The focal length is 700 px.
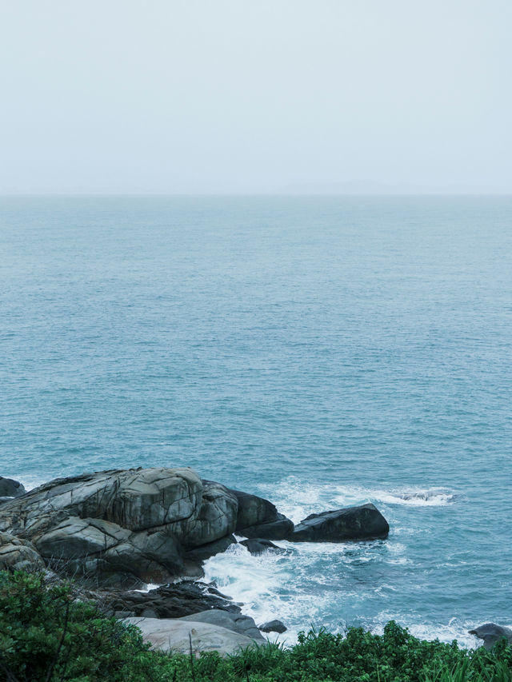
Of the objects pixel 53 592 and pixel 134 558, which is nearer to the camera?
pixel 53 592

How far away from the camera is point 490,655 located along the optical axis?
24.0m

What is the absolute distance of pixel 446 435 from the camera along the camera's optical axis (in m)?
65.6

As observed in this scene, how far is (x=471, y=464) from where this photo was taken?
198 ft

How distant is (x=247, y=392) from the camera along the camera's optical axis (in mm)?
75562

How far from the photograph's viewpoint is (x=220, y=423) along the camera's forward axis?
225 feet

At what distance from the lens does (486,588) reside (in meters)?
44.8

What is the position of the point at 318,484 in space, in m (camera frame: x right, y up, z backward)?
(5.10, -11.85, -57.56)

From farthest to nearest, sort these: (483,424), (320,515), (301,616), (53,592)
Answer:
(483,424)
(320,515)
(301,616)
(53,592)

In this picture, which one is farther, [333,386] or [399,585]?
[333,386]

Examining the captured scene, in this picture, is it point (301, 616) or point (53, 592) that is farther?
point (301, 616)

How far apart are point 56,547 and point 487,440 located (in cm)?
3993

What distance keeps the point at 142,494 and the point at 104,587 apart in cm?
664

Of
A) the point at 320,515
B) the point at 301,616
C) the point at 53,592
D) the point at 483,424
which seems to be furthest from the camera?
the point at 483,424

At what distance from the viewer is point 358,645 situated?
24.7m

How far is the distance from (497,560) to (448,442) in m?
17.6

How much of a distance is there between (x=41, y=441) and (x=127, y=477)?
20133 mm

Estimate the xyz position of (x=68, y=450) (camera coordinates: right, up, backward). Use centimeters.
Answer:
(-1691, -988, -6303)

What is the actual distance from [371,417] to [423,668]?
1873 inches

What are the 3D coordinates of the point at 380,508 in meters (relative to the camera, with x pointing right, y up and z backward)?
(9.60, -12.91, -54.00)

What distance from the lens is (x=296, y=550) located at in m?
49.4

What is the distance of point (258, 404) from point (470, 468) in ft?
73.9

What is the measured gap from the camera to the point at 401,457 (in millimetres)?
61906
